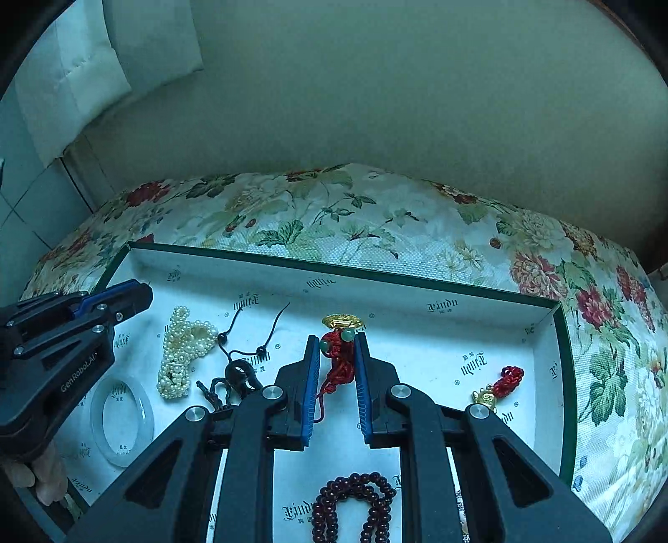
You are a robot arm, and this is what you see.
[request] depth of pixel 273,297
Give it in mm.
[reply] 164 mm
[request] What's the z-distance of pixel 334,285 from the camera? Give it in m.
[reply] 0.146 m
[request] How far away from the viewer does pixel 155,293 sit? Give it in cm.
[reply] 17.4 cm
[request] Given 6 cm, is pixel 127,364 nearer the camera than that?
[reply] no
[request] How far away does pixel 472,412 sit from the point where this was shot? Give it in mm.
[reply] 62 mm
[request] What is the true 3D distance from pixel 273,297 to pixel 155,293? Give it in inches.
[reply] 4.3 in
